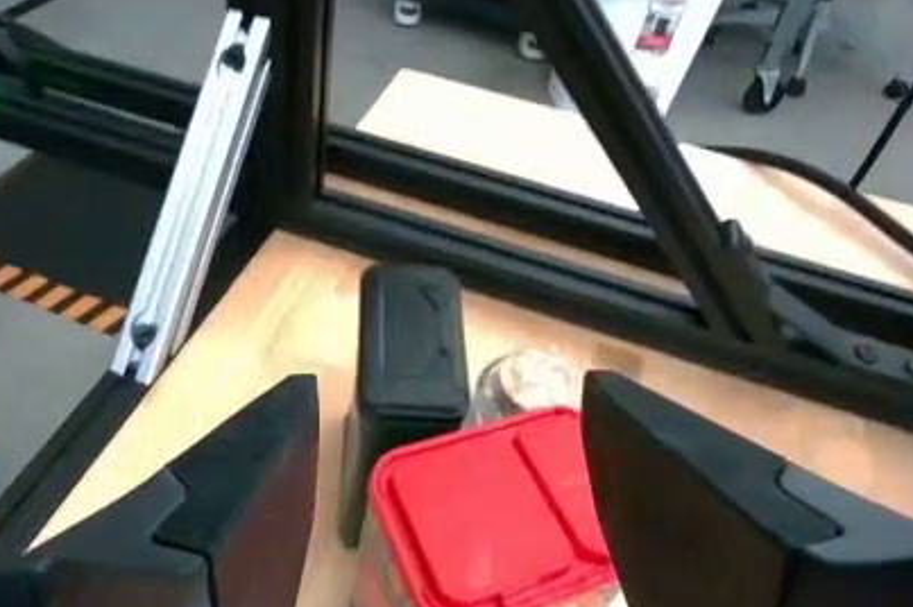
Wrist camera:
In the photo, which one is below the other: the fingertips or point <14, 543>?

Point <14, 543>.

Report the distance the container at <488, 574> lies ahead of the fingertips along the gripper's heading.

Approximately 0.034 m.

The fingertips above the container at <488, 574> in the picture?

Yes.

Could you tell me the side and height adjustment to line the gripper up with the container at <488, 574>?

Right 0.014 m, down 0.064 m.

